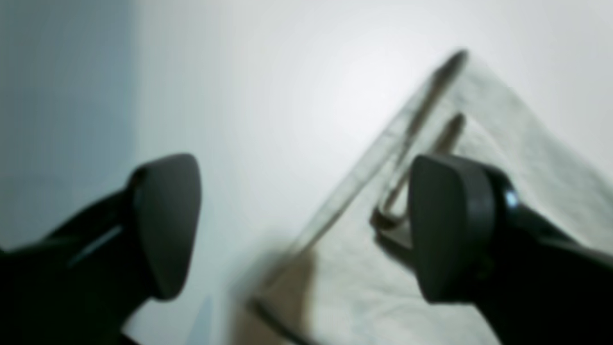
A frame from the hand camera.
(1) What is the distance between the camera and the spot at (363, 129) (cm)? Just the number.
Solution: 19.2
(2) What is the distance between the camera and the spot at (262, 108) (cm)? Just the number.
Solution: 18.5
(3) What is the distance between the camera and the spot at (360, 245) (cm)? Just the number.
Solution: 18.2
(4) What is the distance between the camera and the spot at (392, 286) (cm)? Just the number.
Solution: 18.1
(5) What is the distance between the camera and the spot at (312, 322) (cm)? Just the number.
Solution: 17.2
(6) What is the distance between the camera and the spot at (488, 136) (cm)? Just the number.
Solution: 20.3
